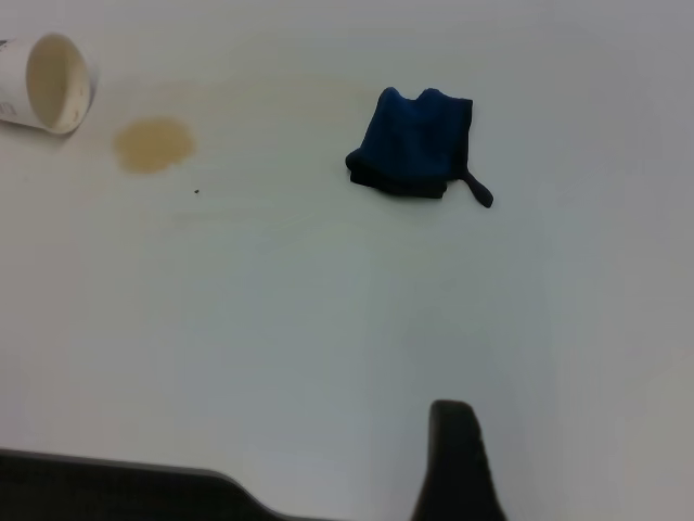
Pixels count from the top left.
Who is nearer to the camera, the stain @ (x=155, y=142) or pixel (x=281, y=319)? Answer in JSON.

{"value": "pixel (x=281, y=319)"}

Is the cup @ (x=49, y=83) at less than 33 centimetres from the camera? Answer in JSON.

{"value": false}

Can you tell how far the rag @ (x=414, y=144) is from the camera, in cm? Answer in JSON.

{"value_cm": 60.8}

